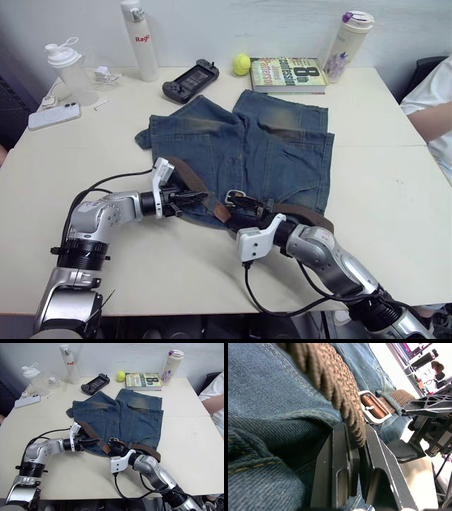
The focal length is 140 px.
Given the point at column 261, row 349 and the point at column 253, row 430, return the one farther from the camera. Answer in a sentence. Between the point at column 261, row 349 and the point at column 253, row 430, the more distant from the lens is the point at column 261, row 349.
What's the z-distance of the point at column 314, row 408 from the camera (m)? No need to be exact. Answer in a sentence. The z-distance from the camera to the point at column 314, row 408 is 0.11 meters.
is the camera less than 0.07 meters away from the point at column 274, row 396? no
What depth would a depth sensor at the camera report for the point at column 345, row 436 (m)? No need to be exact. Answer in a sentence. The depth of the point at column 345, row 436 is 0.07 meters.
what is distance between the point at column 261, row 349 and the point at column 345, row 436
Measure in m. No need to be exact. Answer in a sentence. Going straight from the point at column 261, row 349 to the point at column 345, row 436 covers 0.09 meters.
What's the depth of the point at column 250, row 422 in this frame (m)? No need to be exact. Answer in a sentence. The distance from the camera to the point at column 250, row 422 comes out to 0.06 meters.
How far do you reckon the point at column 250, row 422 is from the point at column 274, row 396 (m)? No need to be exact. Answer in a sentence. The point at column 274, row 396 lies at a distance from the point at column 250, row 422 of about 0.03 meters.
